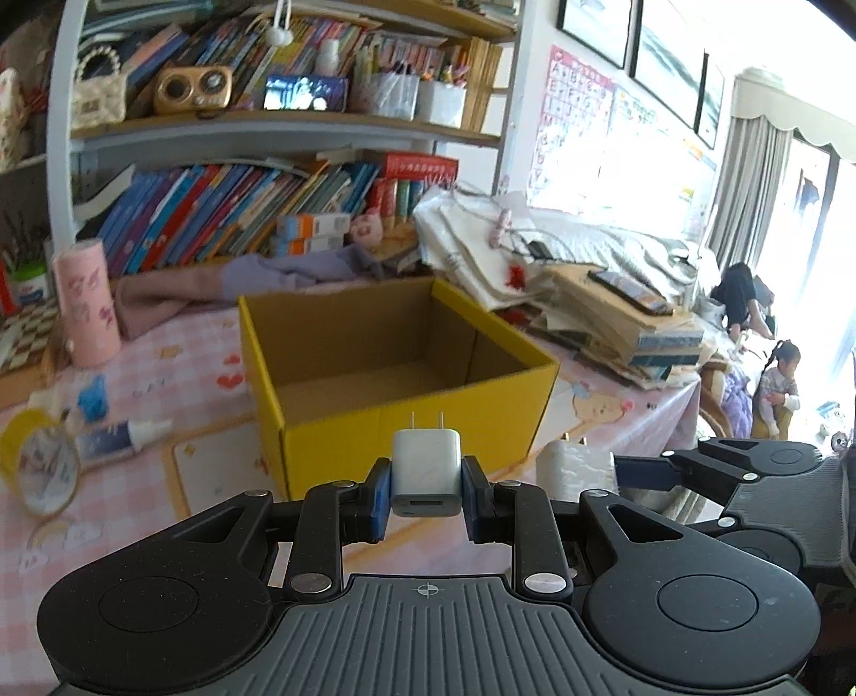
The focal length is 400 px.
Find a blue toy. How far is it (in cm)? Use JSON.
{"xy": [93, 401], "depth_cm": 29.3}
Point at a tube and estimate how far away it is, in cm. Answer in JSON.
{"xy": [125, 436], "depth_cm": 28.8}
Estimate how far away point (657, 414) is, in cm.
50.5
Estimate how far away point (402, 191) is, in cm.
89.6
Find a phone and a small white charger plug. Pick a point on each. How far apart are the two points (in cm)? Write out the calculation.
Phone: at (631, 292), depth ~ 59.1 cm
Small white charger plug: at (426, 471), depth ~ 12.9 cm
Offset in the image plane ~ 36.8 cm
Depth offset = 59.1 - 12.9 = 46.2 cm
Total distance = sqrt(offset in the image plane**2 + depth offset**2) = sqrt(36.8**2 + 46.2**2) = 59.1 cm
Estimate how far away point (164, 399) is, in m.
0.38
